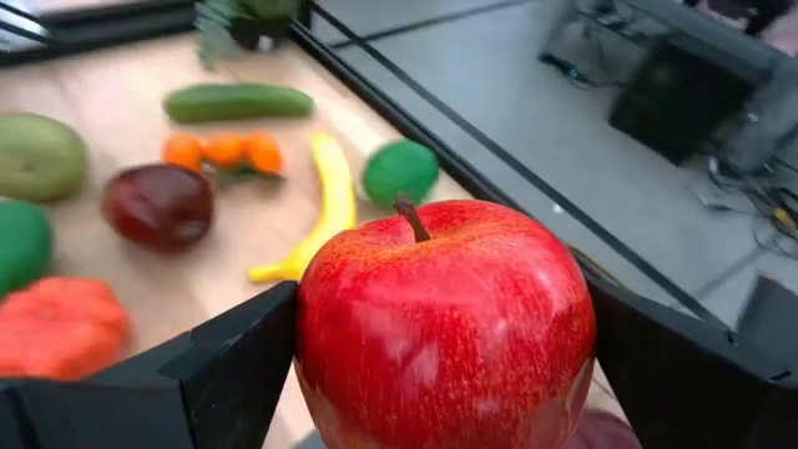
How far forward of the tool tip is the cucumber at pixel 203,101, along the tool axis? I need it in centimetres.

36.8

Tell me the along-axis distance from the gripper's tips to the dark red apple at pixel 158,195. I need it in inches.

8.1

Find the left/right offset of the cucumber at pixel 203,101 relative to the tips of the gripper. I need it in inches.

9.1 left

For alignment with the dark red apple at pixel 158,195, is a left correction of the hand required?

Yes.

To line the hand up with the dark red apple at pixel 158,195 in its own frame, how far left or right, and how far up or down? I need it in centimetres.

20.1 left, 3.2 down

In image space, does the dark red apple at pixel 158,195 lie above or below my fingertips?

Above.

